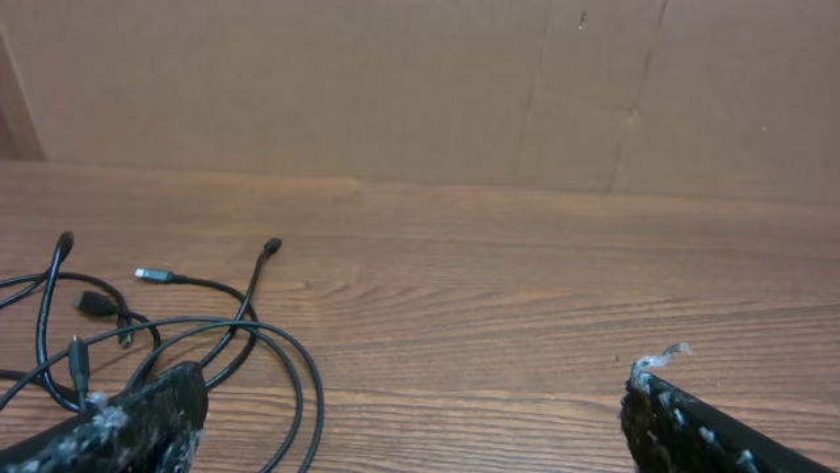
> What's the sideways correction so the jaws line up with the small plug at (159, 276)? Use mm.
235 mm left.
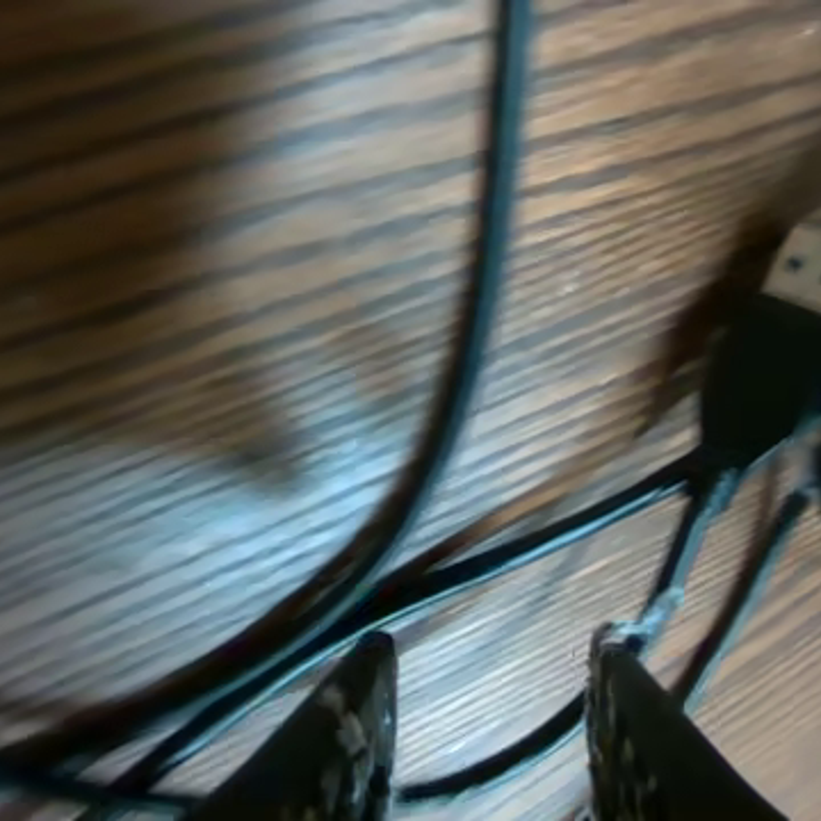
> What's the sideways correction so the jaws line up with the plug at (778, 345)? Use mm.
42 mm right.
